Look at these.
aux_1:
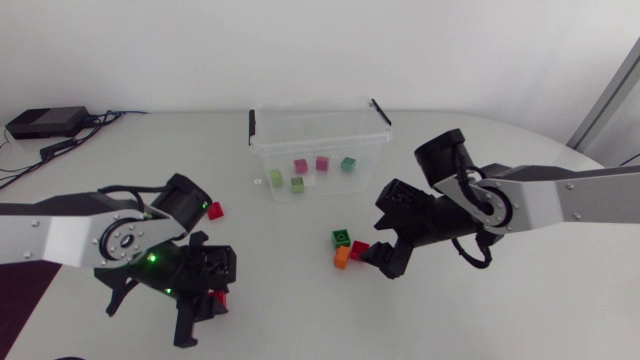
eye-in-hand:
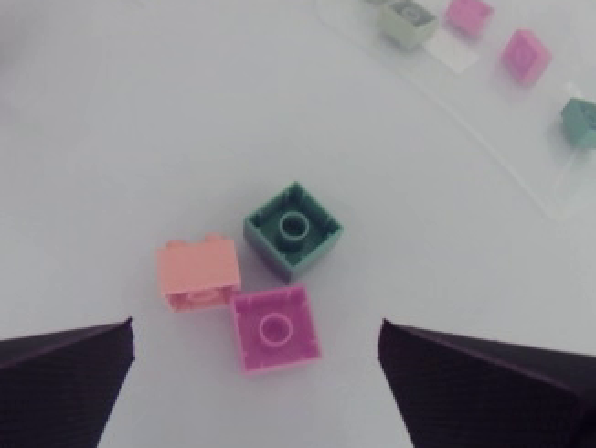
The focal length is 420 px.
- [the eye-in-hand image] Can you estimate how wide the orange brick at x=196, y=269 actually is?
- 3.2 cm
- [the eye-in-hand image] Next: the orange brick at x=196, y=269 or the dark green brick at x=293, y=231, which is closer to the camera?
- the orange brick
